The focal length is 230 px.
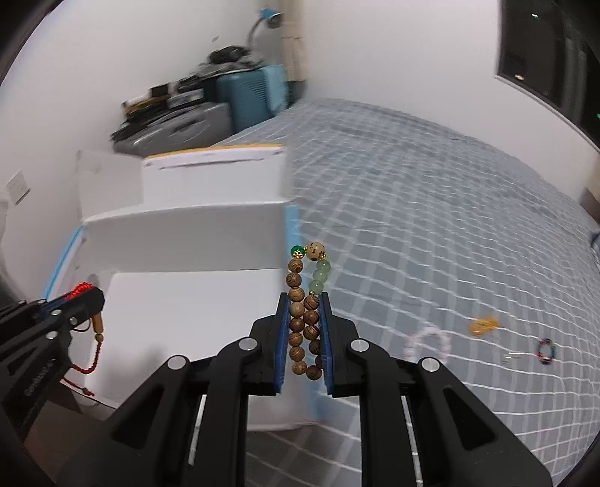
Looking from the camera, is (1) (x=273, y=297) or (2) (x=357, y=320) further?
(1) (x=273, y=297)

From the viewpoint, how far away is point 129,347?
0.765ft

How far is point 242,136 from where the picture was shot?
2.557 feet

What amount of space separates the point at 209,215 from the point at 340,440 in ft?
1.011

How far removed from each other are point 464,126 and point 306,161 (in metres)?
0.844

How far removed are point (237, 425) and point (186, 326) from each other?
11.19 inches

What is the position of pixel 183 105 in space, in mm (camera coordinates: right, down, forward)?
(-473, -538, 683)

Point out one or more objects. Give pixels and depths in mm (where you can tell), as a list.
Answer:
- dark window (551,56)
- teal suitcase (259,97): 884 mm
- wall socket plate (17,187)
- grey-blue checked cover (431,210): 505 mm
- grey case (180,127): 647 mm

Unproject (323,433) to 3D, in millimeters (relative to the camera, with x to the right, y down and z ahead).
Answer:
(19, 204, 189)

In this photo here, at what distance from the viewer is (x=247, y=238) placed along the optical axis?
0.306 m

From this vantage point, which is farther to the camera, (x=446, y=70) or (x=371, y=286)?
(x=446, y=70)

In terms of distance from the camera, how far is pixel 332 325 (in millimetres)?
88

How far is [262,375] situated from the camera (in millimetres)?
63

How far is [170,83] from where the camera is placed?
0.609m

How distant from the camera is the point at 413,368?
0.065 m

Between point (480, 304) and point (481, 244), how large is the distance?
0.192 m

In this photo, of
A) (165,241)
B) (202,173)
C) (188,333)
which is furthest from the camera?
(202,173)

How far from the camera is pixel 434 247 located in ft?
1.318
